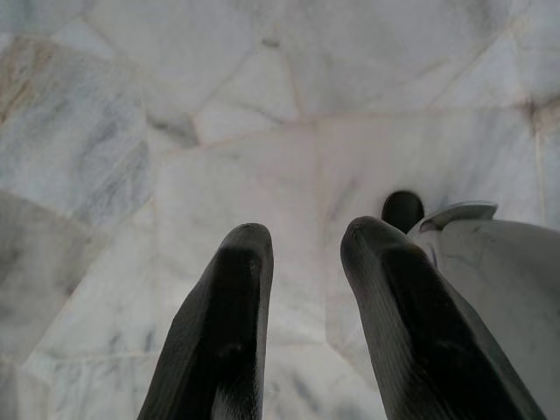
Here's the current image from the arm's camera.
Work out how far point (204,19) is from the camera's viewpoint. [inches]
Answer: It's roughly 26.9 inches from the lens.
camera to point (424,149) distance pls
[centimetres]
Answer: Estimated at 63.4 centimetres.
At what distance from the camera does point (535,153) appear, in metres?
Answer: Roughly 0.615 metres from the viewpoint.
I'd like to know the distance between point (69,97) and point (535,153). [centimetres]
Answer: Somewhere around 88.7 centimetres.
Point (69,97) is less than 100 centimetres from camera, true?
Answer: yes
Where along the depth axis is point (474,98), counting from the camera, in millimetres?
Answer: I'd say 625 millimetres.
